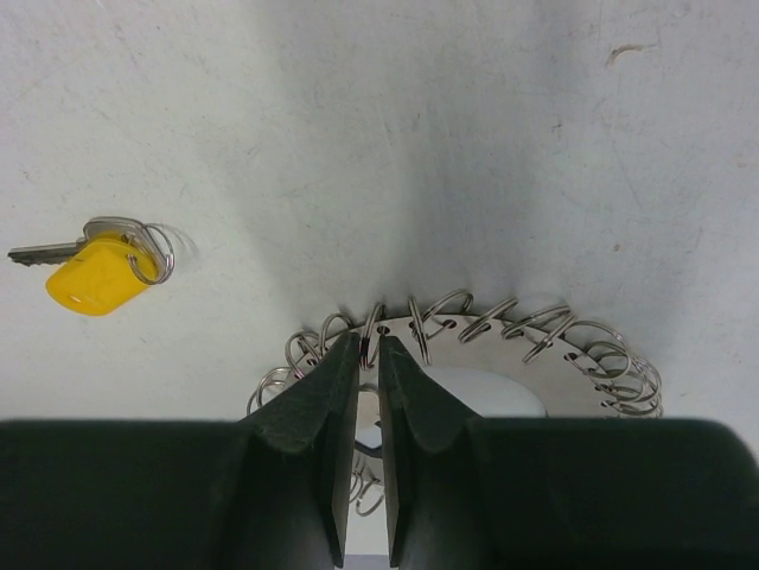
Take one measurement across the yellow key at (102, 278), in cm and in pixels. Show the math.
True span: about 2.2 cm
Edge pixels: (79, 252), (123, 302)
Apparent span = sqrt((123 - 79)^2 + (302 - 252)^2) = 67 px
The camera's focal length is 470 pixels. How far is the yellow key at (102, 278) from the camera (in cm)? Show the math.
Distance from the camera = focal length * true span / apparent span = 470 * 2.2 / 67 = 15.4 cm
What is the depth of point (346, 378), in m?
0.11
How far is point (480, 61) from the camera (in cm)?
9.9
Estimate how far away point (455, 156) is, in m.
0.12
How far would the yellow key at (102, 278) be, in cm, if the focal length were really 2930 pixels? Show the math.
Distance from the camera = focal length * true span / apparent span = 2930 * 2.2 / 67 = 96.2 cm
